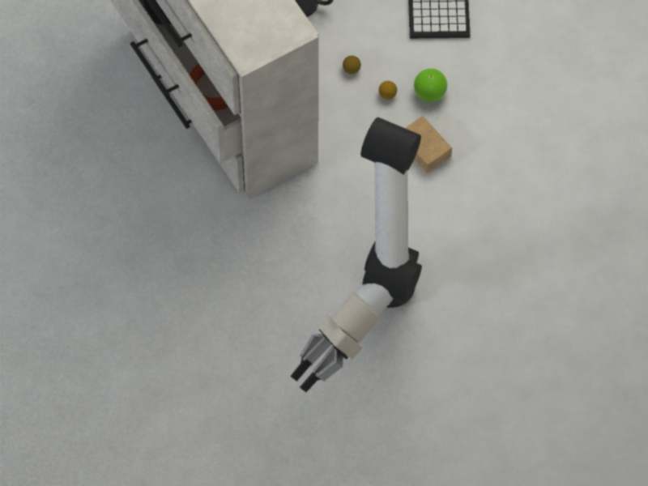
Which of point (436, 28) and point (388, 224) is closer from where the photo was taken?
point (388, 224)

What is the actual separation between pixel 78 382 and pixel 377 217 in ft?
2.71

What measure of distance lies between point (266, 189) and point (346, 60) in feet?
1.11

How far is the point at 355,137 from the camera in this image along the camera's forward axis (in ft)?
17.41

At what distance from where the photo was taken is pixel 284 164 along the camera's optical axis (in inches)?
204.65

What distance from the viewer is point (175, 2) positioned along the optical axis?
16.152ft

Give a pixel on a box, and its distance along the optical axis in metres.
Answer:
[429, 145], 5.254 metres

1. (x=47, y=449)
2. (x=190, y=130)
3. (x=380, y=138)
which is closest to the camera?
(x=380, y=138)

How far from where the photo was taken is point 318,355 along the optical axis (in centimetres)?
466.0

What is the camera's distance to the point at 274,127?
503.9cm

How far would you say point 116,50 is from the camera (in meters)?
5.40

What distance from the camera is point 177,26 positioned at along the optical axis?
5000 millimetres

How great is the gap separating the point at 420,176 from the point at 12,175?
2.798 feet

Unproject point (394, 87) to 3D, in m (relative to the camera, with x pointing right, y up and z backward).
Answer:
(0.148, 0.327, -5.319)

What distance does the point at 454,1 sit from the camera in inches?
214.18

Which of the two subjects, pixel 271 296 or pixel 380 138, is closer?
pixel 380 138

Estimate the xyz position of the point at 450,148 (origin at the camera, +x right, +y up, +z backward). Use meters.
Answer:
(0.264, 0.197, -5.251)

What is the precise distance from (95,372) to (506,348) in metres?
0.83
